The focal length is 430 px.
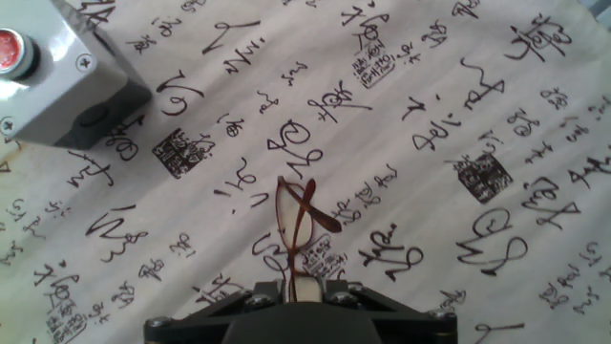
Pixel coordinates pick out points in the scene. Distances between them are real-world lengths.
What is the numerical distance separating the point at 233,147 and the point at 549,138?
240 millimetres

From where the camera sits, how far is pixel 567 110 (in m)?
0.33

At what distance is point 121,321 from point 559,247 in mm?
335

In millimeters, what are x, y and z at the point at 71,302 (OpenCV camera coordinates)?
(-184, 104, 335)

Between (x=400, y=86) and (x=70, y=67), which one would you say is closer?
(x=70, y=67)

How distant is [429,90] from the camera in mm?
332

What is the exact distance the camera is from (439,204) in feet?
1.07

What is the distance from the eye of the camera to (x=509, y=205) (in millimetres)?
324

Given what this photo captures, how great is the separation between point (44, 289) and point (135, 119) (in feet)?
0.49

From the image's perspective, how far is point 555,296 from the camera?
12.53 inches

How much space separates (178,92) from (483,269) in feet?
0.89

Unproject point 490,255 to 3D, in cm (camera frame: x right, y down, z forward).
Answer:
(13.6, 6.5, 32.3)

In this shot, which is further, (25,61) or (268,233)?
(268,233)

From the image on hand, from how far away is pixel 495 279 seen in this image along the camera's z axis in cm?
32.2

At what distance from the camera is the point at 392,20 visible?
0.33 m

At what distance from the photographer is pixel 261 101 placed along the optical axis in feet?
1.11

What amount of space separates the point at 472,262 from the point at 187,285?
216mm

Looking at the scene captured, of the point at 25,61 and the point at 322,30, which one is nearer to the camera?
the point at 25,61

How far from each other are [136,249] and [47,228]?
72 millimetres

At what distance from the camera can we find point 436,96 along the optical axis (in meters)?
0.33

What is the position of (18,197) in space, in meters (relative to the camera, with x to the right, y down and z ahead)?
(-0.228, 0.023, 0.340)
